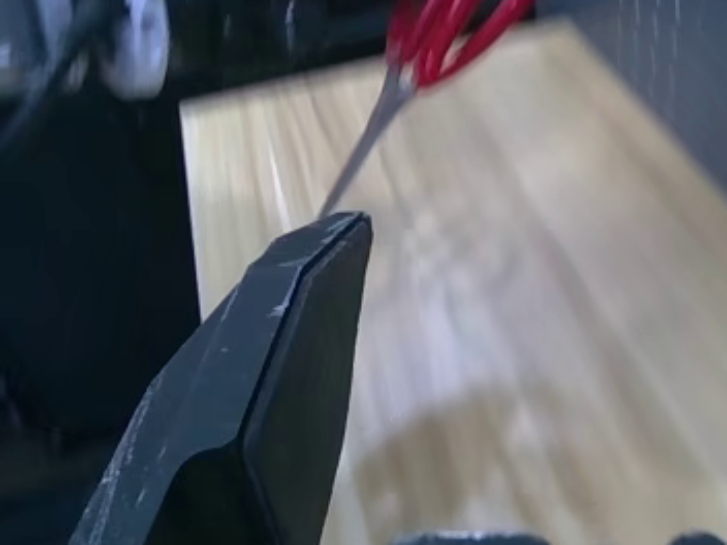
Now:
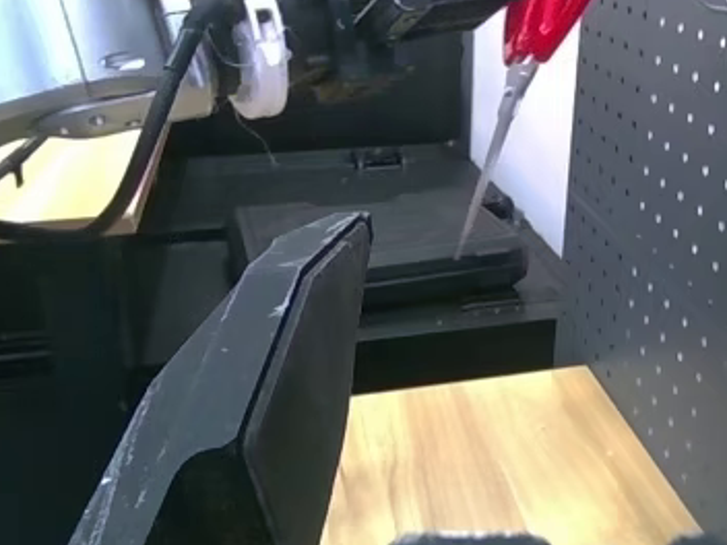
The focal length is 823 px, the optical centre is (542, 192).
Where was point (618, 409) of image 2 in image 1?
[605, 62]
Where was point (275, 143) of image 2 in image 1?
out of view
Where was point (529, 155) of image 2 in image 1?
out of view
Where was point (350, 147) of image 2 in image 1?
out of view
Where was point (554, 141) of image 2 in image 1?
out of view
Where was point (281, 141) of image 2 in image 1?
out of view
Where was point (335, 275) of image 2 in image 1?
on the gripper
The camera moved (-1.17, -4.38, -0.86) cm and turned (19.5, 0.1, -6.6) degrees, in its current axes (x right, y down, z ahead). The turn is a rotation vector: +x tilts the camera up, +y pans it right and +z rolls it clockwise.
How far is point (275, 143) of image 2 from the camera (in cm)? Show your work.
Match in image 1: out of view, so can't triangulate
Depth ≈ 135.5 cm
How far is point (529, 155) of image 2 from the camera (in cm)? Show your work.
Match in image 1: out of view, so can't triangulate
Depth ≈ 121.8 cm
